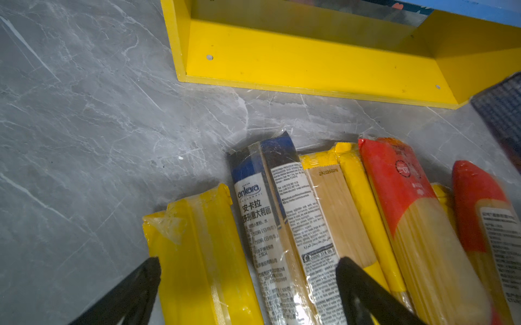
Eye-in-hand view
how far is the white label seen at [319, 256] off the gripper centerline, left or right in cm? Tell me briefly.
Probably 6.6 centimetres right.

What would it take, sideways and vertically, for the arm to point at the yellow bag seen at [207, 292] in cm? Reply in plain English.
Needs 3.5 centimetres left and 7.2 centimetres down to point at the yellow bag seen at [207, 292].

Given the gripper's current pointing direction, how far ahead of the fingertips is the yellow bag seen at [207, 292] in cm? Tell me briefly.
3.1 centimetres more.

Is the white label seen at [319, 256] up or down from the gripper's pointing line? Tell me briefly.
Shift down.

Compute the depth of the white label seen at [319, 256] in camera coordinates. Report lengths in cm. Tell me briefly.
16.9 centimetres.

